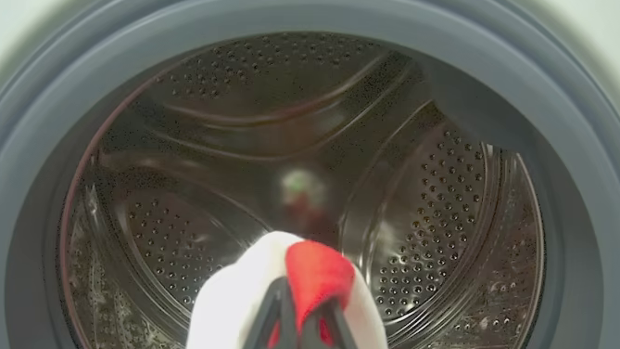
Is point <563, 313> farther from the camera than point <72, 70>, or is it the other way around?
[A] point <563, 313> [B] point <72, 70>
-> [A] point <563, 313>
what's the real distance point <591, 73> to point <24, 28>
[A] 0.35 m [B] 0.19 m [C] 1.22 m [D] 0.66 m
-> [B] 0.19 m
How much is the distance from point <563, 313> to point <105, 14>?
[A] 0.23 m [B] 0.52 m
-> [A] 0.23 m
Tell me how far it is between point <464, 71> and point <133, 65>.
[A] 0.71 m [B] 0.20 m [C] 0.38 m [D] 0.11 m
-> [D] 0.11 m
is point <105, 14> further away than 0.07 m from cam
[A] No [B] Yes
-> [B] Yes
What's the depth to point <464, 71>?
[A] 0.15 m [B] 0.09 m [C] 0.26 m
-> [A] 0.15 m
